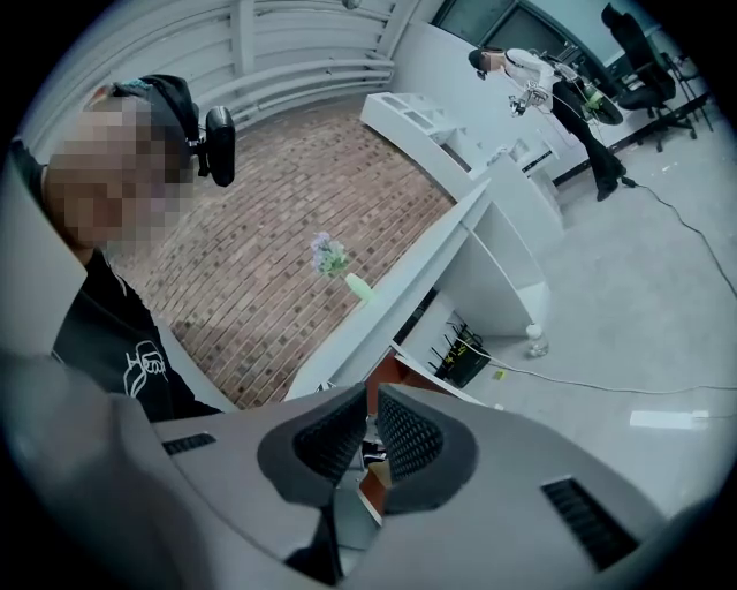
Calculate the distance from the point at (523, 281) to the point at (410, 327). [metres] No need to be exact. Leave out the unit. 0.80
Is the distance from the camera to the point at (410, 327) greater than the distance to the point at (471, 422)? Yes.
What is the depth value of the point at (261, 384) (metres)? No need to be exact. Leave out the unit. 0.82
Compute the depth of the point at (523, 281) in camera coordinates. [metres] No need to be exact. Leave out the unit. 0.89
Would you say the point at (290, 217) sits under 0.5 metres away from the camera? No.
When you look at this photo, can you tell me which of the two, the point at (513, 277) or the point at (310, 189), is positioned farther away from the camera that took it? point at (310, 189)
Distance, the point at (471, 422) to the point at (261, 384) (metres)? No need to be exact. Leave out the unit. 1.11
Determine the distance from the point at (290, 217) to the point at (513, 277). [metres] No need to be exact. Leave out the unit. 1.49
